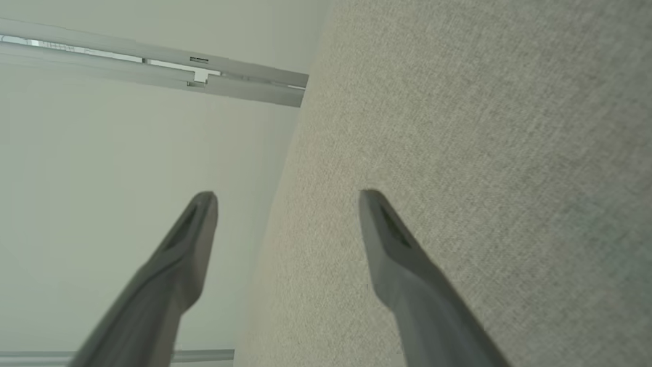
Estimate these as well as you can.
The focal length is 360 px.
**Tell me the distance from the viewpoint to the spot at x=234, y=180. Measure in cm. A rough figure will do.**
About 78 centimeters.

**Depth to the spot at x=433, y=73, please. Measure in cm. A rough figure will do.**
About 19 centimeters.

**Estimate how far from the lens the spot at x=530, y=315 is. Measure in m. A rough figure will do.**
About 0.14 meters.

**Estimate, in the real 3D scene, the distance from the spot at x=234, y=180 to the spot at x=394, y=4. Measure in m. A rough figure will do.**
About 0.61 meters.

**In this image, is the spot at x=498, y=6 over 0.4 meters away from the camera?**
No.

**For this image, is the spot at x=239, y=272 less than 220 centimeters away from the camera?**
Yes.

